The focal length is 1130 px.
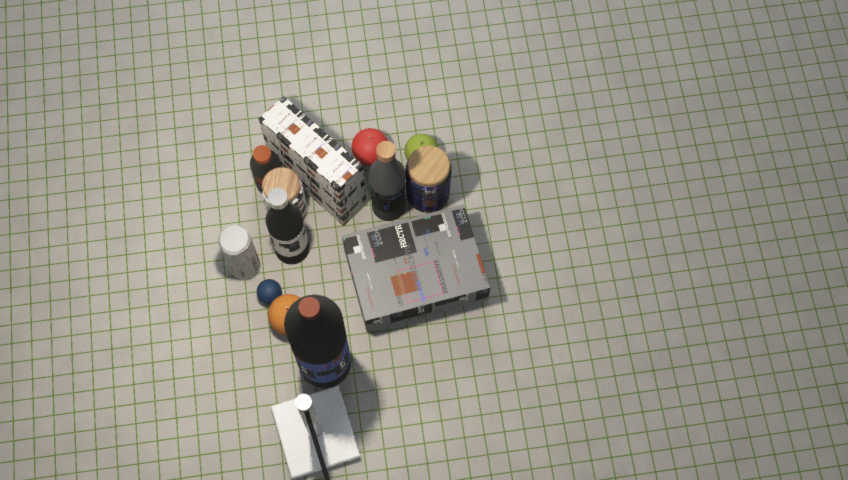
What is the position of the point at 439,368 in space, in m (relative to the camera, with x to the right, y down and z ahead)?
(0.026, 0.215, 1.900)

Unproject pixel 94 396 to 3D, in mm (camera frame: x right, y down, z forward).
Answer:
(-545, 259, 1877)

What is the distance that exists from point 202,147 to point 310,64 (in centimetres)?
25.4

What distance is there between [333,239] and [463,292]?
0.854 feet

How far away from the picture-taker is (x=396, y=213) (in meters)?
1.97

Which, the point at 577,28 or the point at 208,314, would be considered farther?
the point at 577,28

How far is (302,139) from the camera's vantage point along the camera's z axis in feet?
6.12

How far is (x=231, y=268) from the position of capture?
6.255ft

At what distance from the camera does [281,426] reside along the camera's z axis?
1847 mm

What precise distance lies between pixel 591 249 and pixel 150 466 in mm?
826

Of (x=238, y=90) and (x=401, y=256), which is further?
(x=238, y=90)

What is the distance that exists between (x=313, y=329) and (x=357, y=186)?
1.130 ft

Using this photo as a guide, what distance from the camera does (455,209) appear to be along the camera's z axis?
1.93m

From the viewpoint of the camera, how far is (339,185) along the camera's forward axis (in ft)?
6.03

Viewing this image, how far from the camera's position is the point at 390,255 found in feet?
6.24

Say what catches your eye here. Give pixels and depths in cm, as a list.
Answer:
- can (239, 251): 182.9 cm
- jar (428, 179): 188.5 cm

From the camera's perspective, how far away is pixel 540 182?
202.2cm
